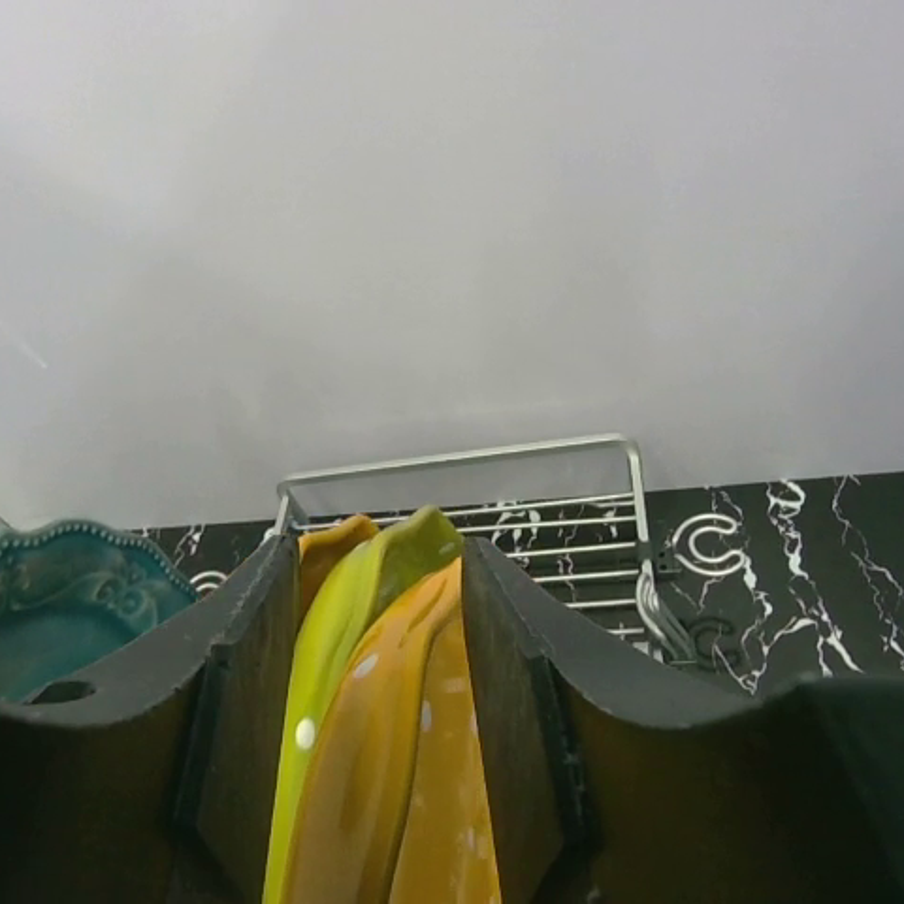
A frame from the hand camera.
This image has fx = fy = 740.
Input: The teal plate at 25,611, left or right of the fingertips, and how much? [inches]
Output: Best guess: 5.4 inches to the left.
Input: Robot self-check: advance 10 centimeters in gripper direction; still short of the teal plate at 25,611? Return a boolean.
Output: False
